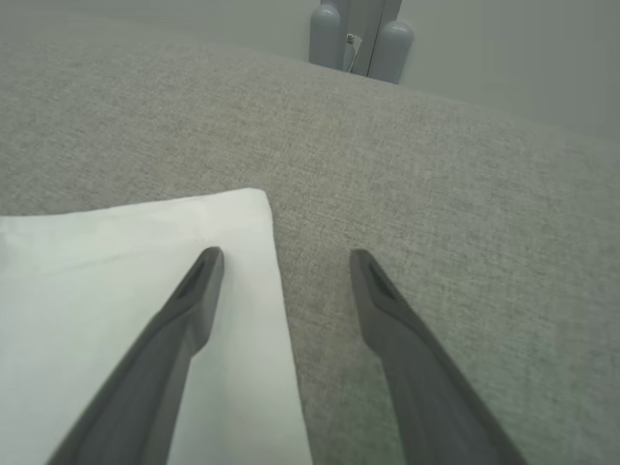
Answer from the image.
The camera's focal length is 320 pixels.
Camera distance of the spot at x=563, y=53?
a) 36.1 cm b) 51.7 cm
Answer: a) 36.1 cm
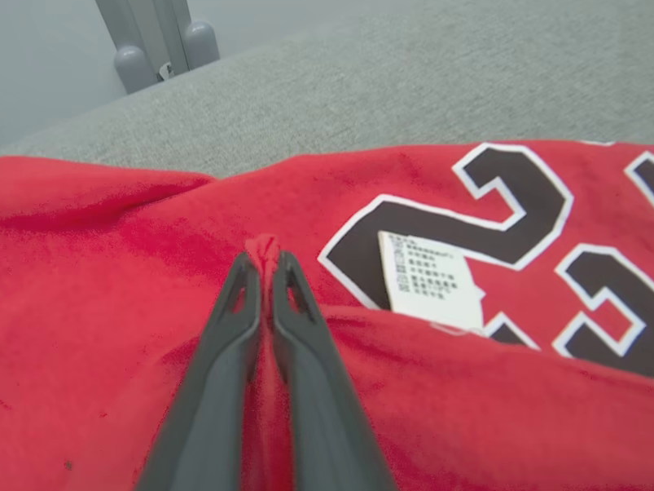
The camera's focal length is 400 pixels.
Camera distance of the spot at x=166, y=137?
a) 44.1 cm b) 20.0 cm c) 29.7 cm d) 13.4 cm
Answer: b) 20.0 cm
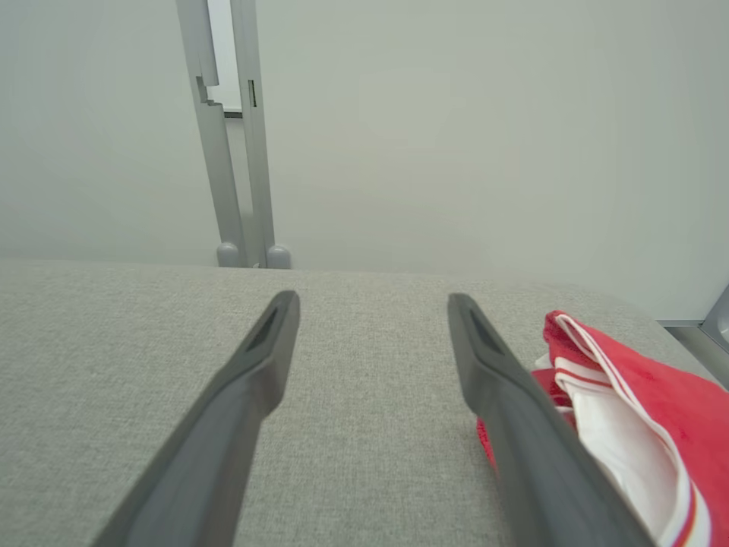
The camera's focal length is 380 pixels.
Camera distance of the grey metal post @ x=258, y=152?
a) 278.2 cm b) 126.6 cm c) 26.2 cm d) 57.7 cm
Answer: d) 57.7 cm
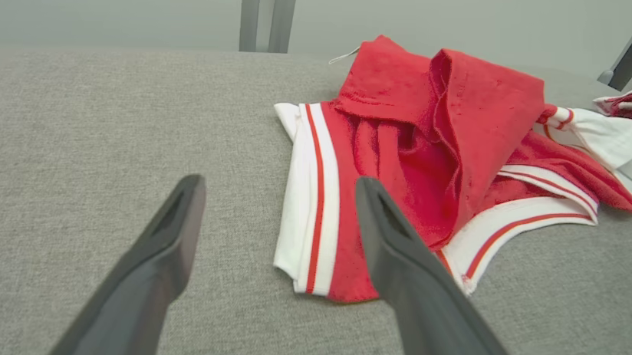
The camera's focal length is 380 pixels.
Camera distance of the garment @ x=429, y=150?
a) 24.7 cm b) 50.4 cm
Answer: a) 24.7 cm
